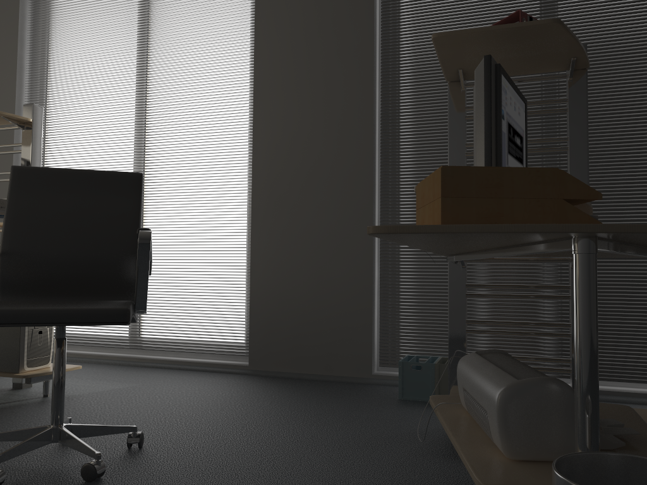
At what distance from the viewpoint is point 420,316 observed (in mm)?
3280

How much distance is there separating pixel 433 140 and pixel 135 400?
2.17m

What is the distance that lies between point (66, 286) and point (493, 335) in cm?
222

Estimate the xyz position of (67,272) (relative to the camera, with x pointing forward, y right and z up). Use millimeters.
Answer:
(2084, -950, -112)

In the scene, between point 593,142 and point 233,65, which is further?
point 233,65

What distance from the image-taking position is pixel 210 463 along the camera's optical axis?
6.17ft

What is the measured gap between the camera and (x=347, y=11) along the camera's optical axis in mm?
3457

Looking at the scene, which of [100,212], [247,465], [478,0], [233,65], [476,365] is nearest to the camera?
[476,365]

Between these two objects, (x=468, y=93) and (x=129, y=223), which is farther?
(x=468, y=93)

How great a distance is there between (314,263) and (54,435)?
1.86 meters

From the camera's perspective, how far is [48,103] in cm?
441

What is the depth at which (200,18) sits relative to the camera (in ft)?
13.2

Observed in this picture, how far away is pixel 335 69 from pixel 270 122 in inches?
20.6

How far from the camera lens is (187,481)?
1.72 m

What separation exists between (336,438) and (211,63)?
270 cm

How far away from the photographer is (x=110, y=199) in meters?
2.21

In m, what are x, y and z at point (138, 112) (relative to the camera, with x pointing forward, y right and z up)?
(4.02, -1.33, 0.94)

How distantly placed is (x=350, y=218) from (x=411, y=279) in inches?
20.2

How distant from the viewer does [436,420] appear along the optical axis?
97.3 inches

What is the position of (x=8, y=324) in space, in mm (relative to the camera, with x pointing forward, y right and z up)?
(1592, -895, -232)

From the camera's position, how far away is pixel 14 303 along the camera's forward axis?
165cm

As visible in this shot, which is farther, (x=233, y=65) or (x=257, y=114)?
(x=233, y=65)

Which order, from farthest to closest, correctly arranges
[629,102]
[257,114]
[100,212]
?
[257,114] → [629,102] → [100,212]
